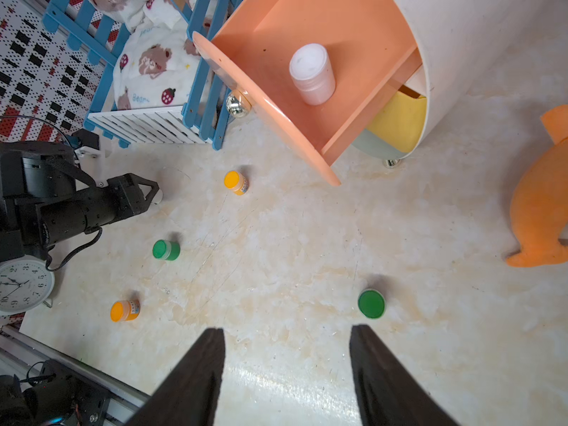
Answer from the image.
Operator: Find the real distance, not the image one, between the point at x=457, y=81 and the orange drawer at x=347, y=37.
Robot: Roughly 10.3 centimetres in a straight line.
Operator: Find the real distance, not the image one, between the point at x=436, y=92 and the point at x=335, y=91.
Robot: Roughly 7.9 centimetres in a straight line.
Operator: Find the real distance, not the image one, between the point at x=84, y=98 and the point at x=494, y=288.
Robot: Roughly 103.5 centimetres in a straight line.
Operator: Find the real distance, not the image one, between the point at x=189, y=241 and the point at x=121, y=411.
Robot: Roughly 28.9 centimetres in a straight line.
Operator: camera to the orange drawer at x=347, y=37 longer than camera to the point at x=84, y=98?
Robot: Nope
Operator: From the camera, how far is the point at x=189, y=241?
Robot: Looks like 45.8 centimetres.
